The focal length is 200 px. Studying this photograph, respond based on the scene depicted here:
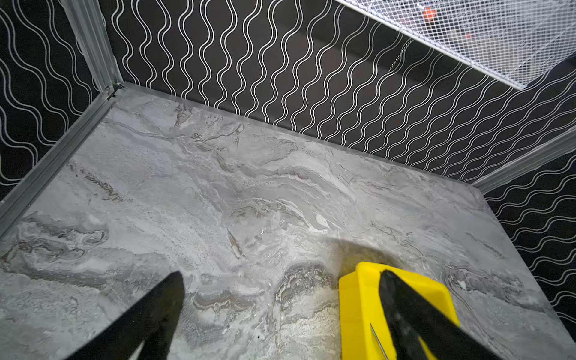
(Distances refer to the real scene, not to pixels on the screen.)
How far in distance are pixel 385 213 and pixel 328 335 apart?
0.297m

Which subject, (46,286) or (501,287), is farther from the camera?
(501,287)

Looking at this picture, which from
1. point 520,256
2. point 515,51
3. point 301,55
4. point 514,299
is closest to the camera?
point 515,51

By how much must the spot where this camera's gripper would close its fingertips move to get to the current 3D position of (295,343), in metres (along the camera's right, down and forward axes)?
(0.017, 0.186, 0.201)

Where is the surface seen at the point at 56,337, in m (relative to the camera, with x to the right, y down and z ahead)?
(-0.256, 0.176, 0.227)

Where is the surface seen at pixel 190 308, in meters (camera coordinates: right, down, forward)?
(-0.129, 0.178, 0.279)

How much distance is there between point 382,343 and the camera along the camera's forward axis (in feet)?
1.082

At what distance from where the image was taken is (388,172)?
1.961 feet

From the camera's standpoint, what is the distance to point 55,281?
0.251 metres

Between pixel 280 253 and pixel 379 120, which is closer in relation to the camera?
pixel 280 253

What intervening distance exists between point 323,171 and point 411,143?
1.036 feet

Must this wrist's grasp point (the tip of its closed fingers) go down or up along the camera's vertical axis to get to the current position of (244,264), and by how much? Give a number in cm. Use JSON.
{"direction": "down", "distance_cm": 9.3}

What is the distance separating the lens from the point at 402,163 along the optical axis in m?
0.680

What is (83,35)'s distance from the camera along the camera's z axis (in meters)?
0.384

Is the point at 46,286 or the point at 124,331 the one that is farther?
the point at 46,286

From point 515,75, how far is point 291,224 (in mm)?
443

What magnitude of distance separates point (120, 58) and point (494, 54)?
70.5 cm

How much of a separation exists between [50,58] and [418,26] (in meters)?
0.590

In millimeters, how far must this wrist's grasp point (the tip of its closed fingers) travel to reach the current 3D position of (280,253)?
281

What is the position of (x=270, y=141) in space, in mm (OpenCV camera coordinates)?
(-35, -69, 507)

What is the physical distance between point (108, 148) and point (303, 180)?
1.261 feet

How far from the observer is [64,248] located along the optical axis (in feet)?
0.888

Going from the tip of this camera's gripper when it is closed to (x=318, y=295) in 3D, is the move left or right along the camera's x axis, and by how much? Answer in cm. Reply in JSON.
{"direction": "right", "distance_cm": 5.8}

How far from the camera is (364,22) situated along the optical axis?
0.401m

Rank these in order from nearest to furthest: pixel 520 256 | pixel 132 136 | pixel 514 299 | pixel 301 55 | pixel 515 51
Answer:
pixel 515 51 < pixel 132 136 < pixel 301 55 < pixel 514 299 < pixel 520 256

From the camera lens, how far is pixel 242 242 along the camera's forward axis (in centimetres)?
34.9

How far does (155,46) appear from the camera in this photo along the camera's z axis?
43.1 cm
